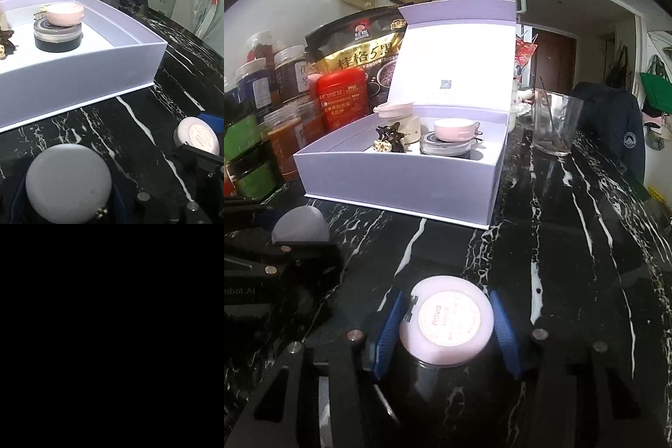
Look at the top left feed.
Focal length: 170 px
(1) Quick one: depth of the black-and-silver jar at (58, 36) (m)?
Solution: 0.194 meters
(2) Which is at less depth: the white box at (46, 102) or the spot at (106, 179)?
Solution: The spot at (106, 179)
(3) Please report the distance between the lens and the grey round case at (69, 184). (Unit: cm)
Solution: 8.8 centimeters
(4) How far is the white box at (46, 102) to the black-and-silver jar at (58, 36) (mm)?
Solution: 106 millimeters
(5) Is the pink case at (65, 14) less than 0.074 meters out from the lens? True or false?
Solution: False
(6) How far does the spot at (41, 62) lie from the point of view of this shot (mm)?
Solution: 104 millimeters
